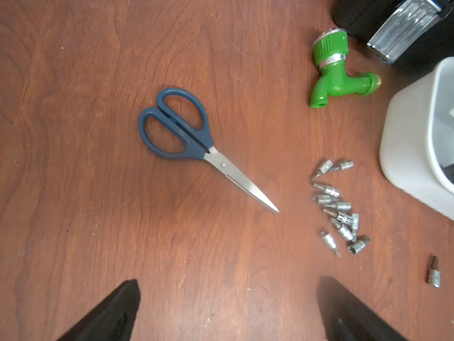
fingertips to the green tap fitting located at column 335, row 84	24.2 centimeters.
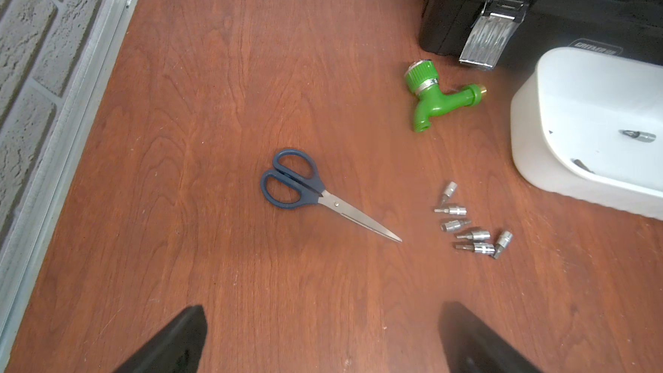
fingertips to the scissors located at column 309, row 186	19.5 centimeters.
